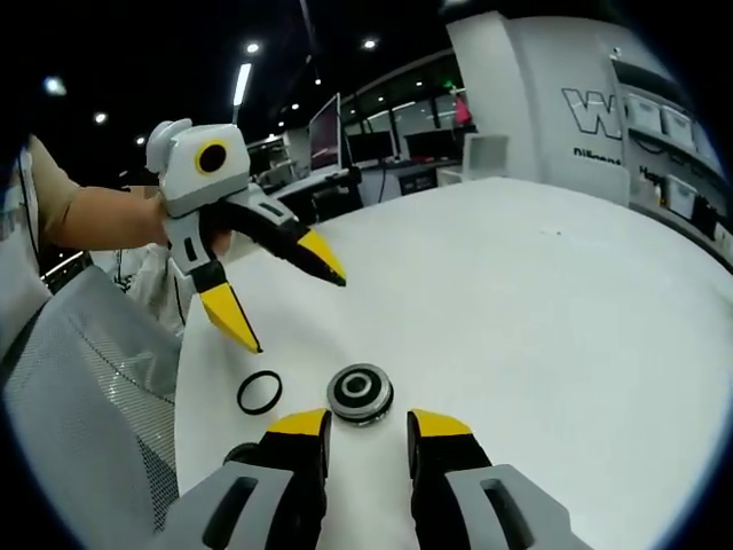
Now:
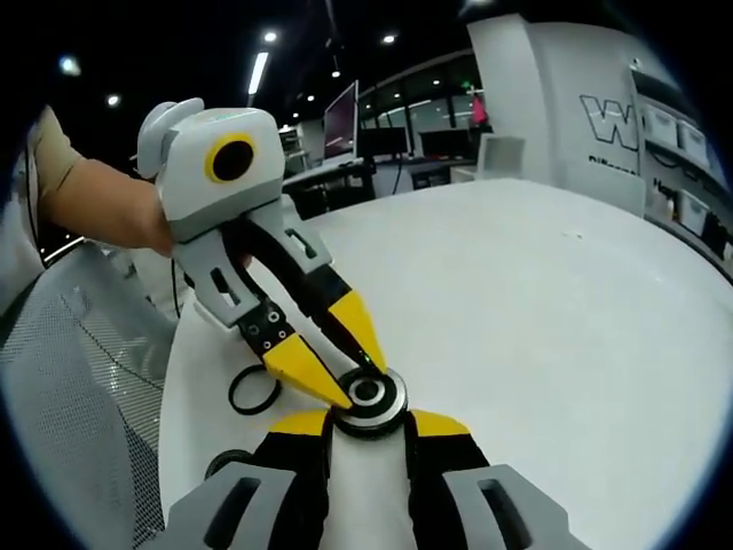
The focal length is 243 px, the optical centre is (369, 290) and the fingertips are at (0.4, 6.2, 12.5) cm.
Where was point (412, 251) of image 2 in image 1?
[399, 258]
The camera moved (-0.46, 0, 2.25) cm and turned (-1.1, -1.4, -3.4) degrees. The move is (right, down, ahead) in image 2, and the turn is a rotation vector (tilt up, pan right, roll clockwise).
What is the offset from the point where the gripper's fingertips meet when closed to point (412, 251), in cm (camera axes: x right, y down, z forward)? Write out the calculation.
Match in image 1: (399, 258)
Lens distortion: small
With the camera's turn undone = (399, 258) rotated by (1.1, 1.4, 3.4) degrees = (407, 255)
Parallax in x = 407 - 412 = -5 px, too small to triangulate
Estimated depth: about 30.6 cm
Right of the camera: about 5.6 cm
Down from the camera: about -5.0 cm
Offset = (right, down, depth) - fingertips = (5.6, -5.0, 30.6) - (0.4, 6.2, 12.5) = (5.2, -11.2, 18.1) cm
Would closing now pinch that exact spot? no
